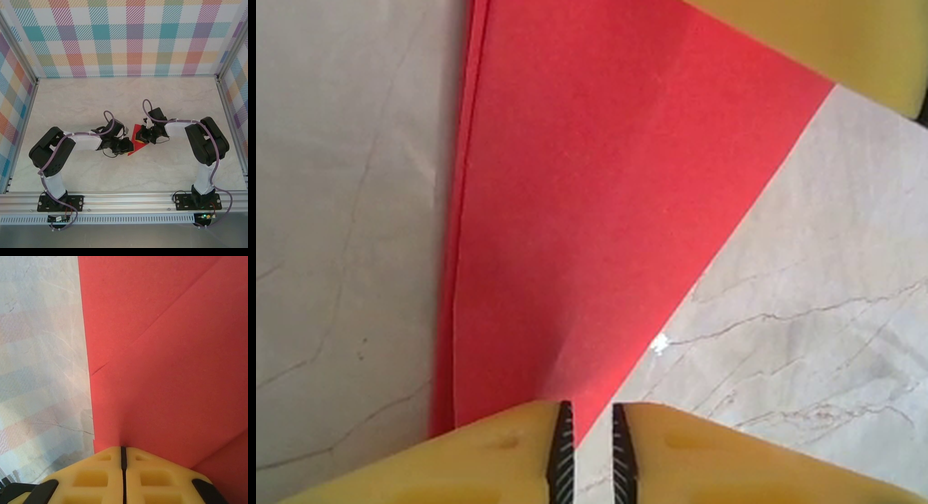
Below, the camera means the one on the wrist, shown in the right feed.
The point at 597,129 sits 4.0 centimeters from the gripper's fingertips.
